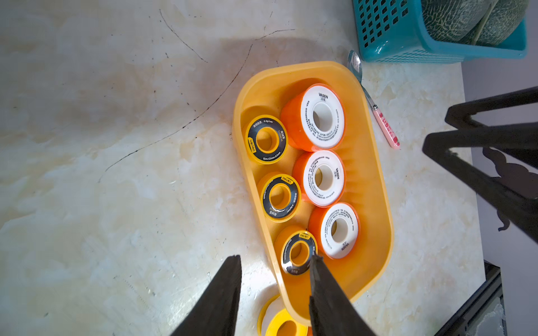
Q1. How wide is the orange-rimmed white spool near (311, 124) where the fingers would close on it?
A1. Approximately 71 millimetres.

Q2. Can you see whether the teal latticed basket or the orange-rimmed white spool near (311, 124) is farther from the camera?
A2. The teal latticed basket.

